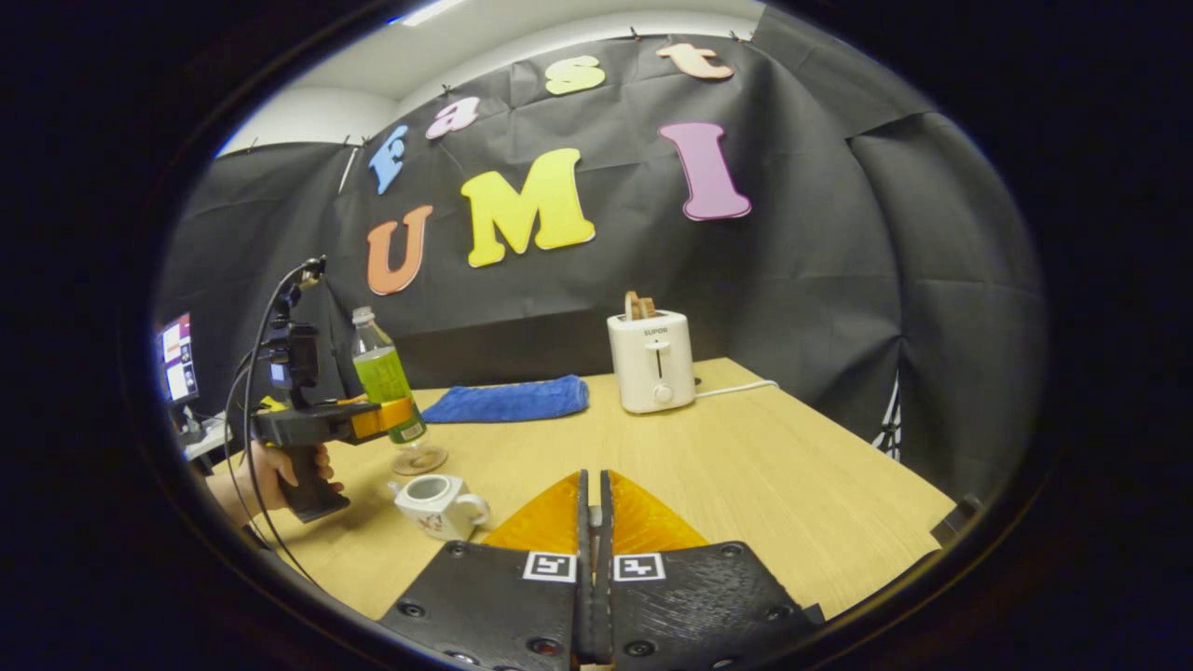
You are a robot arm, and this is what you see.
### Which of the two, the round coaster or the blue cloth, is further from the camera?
the blue cloth

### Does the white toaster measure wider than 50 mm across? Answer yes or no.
yes

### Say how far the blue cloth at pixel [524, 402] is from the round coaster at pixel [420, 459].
around 247 mm

